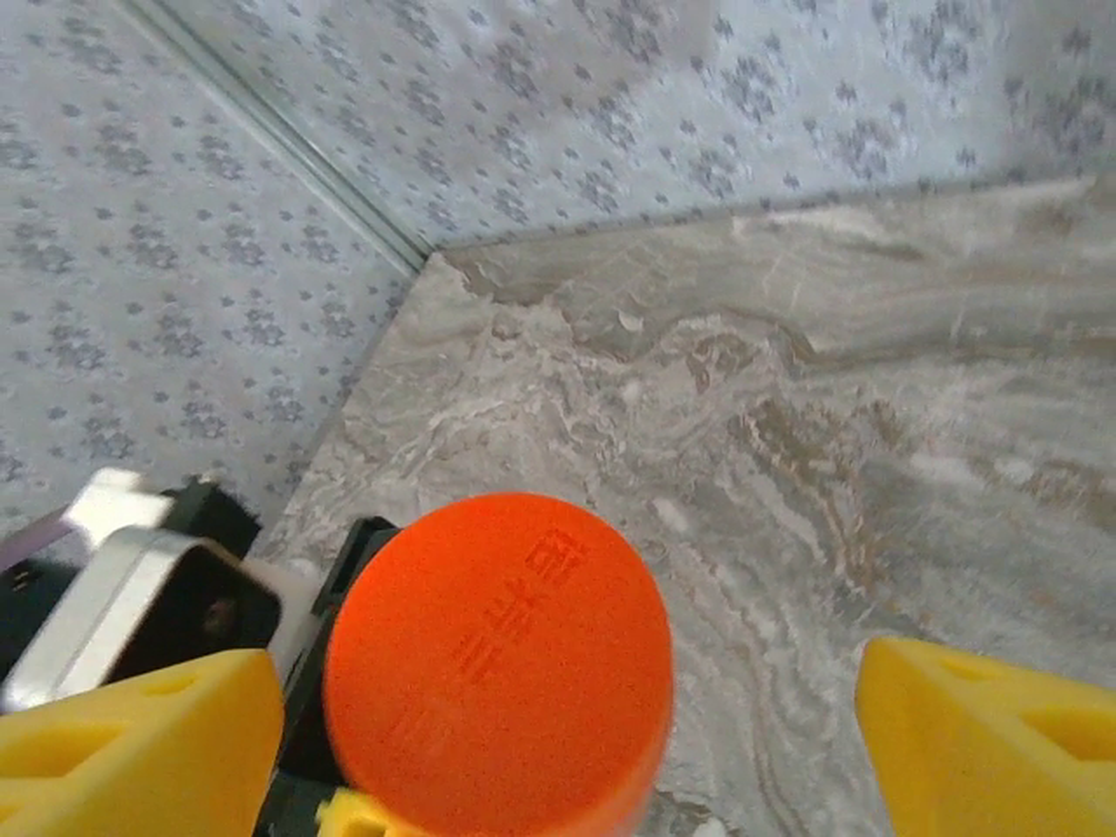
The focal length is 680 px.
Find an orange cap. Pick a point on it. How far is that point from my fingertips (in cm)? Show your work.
Where the fingertips would meet: pixel (568, 677), depth ≈ 9.3 cm
Orange cap: pixel (501, 693), depth ≈ 9.1 cm
Forward = object depth − fingertip depth = 9.1 − 9.3 = -0.2 cm
Right of the fingertips ≈ -0.9 cm
Down from the fingertips ≈ 0.1 cm
Total distance = √(forward² + right² + down²) = √((-0.2)² + (-0.9)² + 0.1²) = 0.9 cm
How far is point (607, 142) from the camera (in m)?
0.552
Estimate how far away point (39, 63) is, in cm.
57.1
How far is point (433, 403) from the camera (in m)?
0.646
